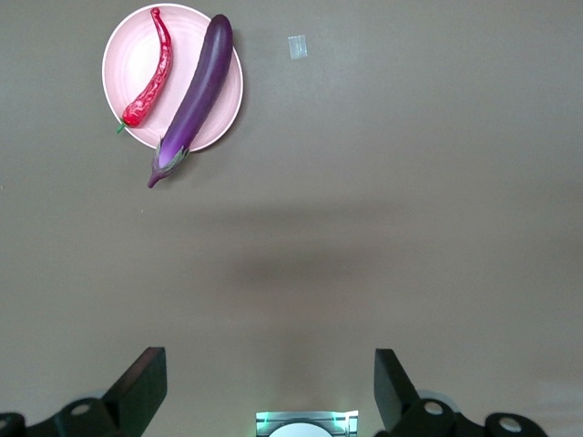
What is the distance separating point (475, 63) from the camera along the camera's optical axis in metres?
0.509

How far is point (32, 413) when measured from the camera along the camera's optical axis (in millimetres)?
665

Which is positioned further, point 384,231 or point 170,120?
point 384,231

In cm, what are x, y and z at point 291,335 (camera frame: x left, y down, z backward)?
(0.6, 19.9, -62.2)

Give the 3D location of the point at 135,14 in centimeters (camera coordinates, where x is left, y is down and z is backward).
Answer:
(21.5, -28.1, -47.2)

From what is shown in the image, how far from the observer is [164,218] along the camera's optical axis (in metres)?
0.568

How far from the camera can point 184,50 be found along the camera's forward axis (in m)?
0.501

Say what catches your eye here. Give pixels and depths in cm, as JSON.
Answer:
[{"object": "eggplant", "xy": [197, 90], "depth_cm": 46.5}]

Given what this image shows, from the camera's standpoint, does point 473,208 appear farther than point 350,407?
No

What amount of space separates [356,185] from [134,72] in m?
0.368

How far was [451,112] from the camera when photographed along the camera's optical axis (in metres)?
0.526

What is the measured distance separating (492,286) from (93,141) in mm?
689

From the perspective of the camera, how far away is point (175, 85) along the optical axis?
51.3cm

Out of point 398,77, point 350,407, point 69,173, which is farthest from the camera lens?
point 350,407

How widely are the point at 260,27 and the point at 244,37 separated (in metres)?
0.027

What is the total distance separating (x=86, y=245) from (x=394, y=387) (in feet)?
1.953

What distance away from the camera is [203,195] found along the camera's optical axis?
55.9cm

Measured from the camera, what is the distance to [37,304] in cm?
60.7
